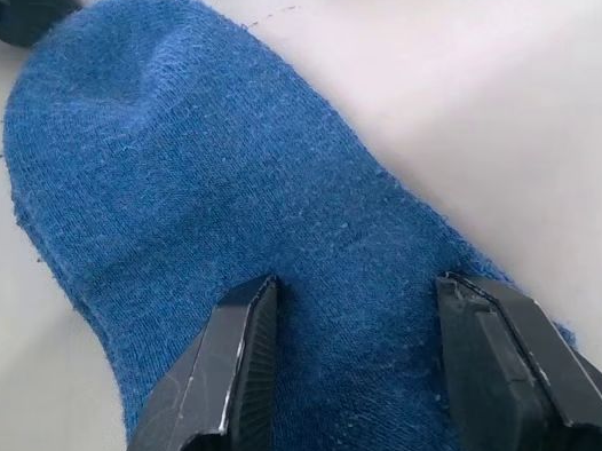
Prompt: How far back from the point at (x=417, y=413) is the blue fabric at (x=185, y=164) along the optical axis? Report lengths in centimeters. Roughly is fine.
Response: 2 cm

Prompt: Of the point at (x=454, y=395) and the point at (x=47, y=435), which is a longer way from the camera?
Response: the point at (x=47, y=435)

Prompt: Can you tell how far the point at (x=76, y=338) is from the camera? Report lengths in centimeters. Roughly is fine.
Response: 11 cm

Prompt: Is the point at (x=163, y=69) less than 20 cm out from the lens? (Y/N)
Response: Y

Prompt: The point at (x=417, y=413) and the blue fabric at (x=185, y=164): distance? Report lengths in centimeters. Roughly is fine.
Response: 7 cm

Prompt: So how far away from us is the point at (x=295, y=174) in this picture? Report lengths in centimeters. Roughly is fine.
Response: 10 cm

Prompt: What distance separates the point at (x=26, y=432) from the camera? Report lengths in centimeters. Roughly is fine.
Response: 10 cm

